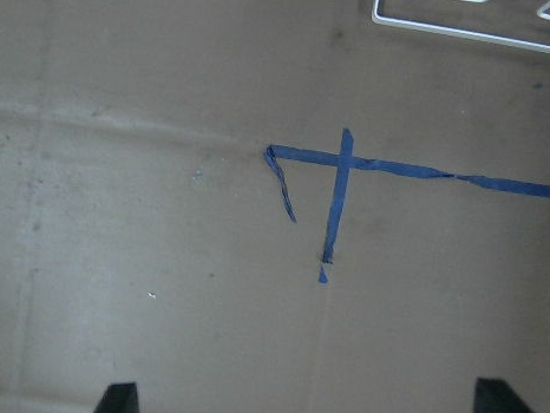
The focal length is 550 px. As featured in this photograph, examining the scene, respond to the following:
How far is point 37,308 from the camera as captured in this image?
464 mm

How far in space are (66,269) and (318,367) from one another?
228 mm

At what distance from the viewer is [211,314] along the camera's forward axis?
464 millimetres

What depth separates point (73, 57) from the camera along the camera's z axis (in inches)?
17.45

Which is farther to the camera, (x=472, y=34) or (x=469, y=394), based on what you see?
(x=469, y=394)

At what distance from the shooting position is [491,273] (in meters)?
0.46

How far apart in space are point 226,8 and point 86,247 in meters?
0.23

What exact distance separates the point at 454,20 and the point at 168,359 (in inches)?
14.40

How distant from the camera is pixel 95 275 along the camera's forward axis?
461 millimetres

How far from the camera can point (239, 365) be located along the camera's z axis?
468mm

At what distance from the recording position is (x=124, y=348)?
0.47m

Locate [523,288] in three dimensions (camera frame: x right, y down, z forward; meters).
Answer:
(0.206, 0.068, 0.461)

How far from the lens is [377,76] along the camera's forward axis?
0.44 meters

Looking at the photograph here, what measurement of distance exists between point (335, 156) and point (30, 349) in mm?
308

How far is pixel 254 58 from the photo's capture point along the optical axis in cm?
44.3

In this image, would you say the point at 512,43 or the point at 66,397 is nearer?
the point at 512,43

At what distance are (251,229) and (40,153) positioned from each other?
0.19m

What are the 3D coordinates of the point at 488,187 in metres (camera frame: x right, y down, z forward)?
(0.174, -0.016, 0.453)

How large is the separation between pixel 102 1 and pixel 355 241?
11.22 inches

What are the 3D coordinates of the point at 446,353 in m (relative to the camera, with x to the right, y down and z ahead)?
(0.144, 0.123, 0.466)
